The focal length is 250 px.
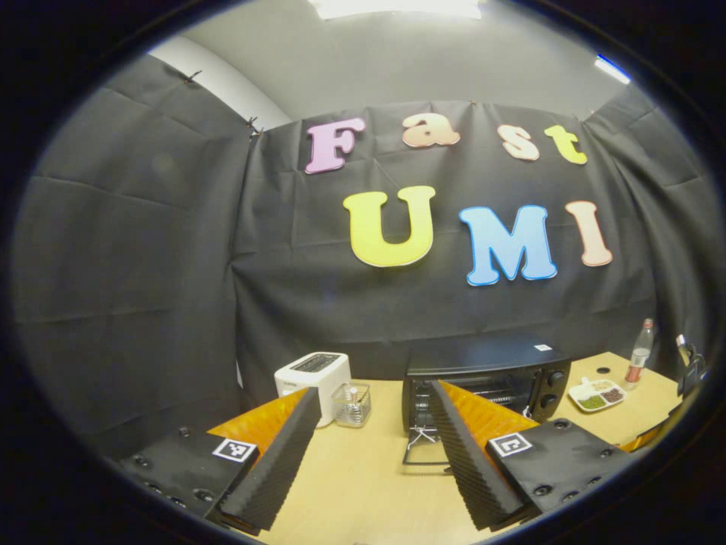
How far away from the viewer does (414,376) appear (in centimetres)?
42.7

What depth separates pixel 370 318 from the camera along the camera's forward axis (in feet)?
2.825

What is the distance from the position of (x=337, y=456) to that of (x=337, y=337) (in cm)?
54.0

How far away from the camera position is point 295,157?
1.044 meters

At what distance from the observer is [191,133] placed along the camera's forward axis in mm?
705

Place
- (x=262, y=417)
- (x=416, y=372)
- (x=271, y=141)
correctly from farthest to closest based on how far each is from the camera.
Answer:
1. (x=271, y=141)
2. (x=416, y=372)
3. (x=262, y=417)

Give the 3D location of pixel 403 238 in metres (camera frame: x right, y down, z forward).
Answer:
(0.149, -0.141, 0.876)

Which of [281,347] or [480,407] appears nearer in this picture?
[480,407]

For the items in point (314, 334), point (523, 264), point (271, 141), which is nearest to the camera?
point (523, 264)

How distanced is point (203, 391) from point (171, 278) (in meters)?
0.473

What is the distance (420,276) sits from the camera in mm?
831

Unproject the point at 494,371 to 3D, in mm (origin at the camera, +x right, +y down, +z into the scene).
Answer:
(248, 212, 375)

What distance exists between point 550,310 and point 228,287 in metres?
1.276

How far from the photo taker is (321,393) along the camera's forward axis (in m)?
0.500

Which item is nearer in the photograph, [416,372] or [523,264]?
[416,372]

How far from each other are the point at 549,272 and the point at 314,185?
3.454 feet

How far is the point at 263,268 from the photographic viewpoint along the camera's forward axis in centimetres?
94.3

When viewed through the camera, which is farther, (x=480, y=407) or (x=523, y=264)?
(x=523, y=264)

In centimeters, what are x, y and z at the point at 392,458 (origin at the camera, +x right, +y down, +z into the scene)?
(5.9, 43.1, 35.2)

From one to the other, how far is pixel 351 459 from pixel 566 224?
3.718 ft

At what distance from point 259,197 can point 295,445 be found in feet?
3.775

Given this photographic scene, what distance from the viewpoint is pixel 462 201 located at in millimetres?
839

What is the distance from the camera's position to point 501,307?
755 millimetres
